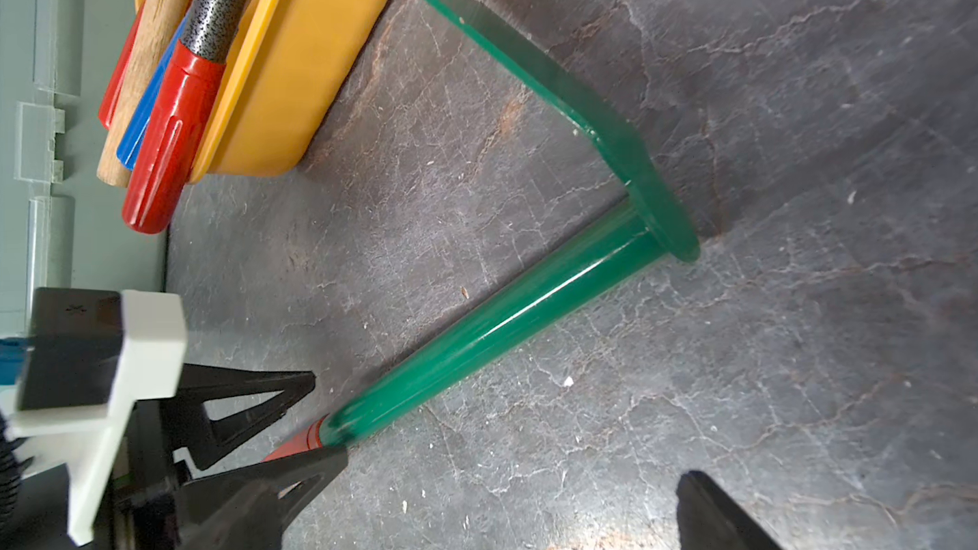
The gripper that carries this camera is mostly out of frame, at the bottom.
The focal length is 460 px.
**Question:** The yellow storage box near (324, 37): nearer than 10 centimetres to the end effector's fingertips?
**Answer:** No.

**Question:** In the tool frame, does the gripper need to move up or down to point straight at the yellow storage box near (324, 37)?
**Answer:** Up.

